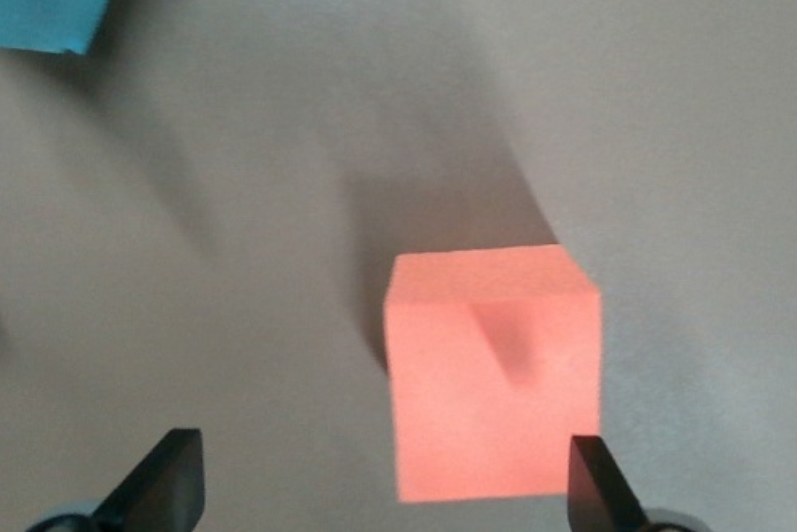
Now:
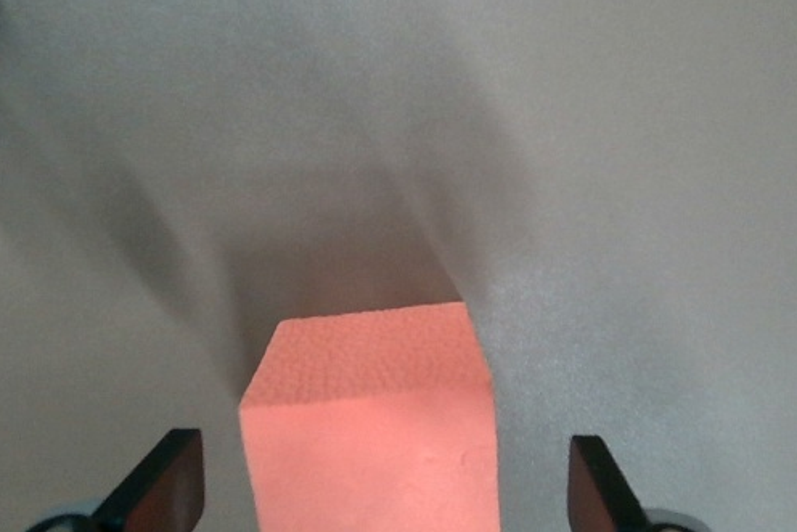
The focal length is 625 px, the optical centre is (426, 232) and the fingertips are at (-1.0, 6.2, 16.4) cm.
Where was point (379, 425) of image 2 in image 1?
[501, 327]
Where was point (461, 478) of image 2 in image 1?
[569, 377]
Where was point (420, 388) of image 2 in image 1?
[536, 297]
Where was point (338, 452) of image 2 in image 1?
[464, 349]
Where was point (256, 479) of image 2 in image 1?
[394, 369]
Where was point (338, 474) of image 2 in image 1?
[463, 369]
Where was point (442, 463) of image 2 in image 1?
[553, 364]
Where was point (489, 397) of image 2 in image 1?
[595, 308]
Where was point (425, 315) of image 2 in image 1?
[527, 253]
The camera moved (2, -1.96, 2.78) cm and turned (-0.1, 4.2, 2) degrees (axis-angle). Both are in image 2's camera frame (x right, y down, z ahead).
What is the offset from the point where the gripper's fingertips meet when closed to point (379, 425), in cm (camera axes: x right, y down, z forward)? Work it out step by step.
Match in image 1: (501, 327)
Lens distortion: small
Corrected for the turn = (501, 327) rotated by (0.1, -4.2, -2) degrees = (458, 323)
Parallax in y = 323 − 425 = -102 px
Pixels from centre = 323 − 232 = 91 px
Depth = (focal length × move down − pixels from centre × move ahead) ÷ parallax = (625 × (-1.96) − 91 × 2.78) ÷ (-102) = (-1225 − 252.98) ÷ (-102) = -1477.98 ÷ (-102) = 14.5 cm
Right of the camera = (x − centre x) × depth ÷ focal length = (379 − 426) × 14.5 ÷ 625 = -1.1 cm
Down from the camera = (y − centre y) × depth ÷ focal length = (425 − 232) × 14.5 ÷ 625 = 4.5 cm
Offset = (right, down, depth) − fingertips = (-1.1, 4.5, 14.5) − (-1.0, 6.2, 16.4) = (-0.1, -1.7, -1.9) cm
Would the fingertips close on that exact spot? no
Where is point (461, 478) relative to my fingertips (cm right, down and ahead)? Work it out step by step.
Match in image 1: (569, 377)
Lens distortion: small
Corrected for the turn = (569, 377) rotated by (0.1, -4.2, -2) degrees = (526, 370)
Parallax in y = 370 − 478 = -108 px
Pixels from centre = 370 − 232 = 138 px
Depth = (focal length × move down − pixels from centre × move ahead) ÷ parallax = (625 × (-1.96) − 138 × 2.78) ÷ (-108) = (-1225 − 383.64) ÷ (-108) = -1608.64 ÷ (-108) = 14.9 cm
Right of the camera = (x − centre x) × depth ÷ focal length = (461 − 426) × 14.9 ÷ 625 = 0.8 cm
Down from the camera = (y − centre y) × depth ÷ focal length = (478 − 232) × 14.9 ÷ 625 = 5.9 cm
Offset = (right, down, depth) − fingertips = (0.8, 5.9, 14.9) − (-1.0, 6.2, 16.4) = (1.8, -0.3, -1.5) cm
Would the fingertips close on that exact spot? yes
